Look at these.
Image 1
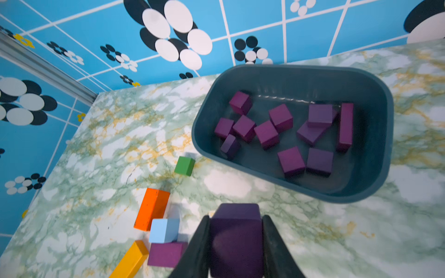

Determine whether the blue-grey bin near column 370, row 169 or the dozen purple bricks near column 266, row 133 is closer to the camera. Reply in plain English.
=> That would be the blue-grey bin.
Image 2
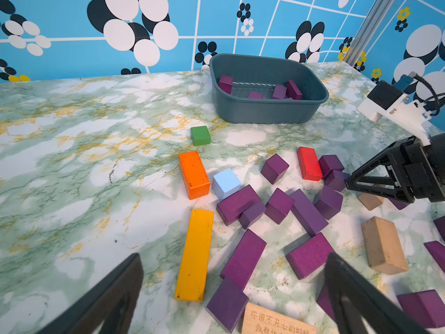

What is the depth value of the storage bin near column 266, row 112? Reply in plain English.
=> About 35.3 centimeters.
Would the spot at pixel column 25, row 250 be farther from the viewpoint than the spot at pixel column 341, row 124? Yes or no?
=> no
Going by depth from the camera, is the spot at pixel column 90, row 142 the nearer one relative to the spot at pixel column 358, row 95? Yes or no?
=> yes
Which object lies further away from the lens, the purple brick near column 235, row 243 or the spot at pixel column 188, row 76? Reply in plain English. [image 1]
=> It's the spot at pixel column 188, row 76.
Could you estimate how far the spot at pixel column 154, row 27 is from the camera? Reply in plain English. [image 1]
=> Its depth is about 32.7 centimeters.
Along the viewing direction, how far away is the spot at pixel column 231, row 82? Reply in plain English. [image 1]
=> It's about 29.4 centimeters away.
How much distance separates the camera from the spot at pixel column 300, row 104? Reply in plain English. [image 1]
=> The spot at pixel column 300, row 104 sits about 27.2 centimeters away.
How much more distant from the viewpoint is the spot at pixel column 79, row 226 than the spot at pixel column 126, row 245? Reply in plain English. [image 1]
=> Something like 5.1 centimeters.
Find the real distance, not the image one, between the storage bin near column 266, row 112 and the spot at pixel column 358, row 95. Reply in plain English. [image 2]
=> approx 37.9 centimeters
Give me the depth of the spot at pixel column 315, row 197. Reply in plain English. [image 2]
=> About 29.8 centimeters.
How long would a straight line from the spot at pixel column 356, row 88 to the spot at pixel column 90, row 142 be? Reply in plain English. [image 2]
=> Straight line: 70.2 centimeters.
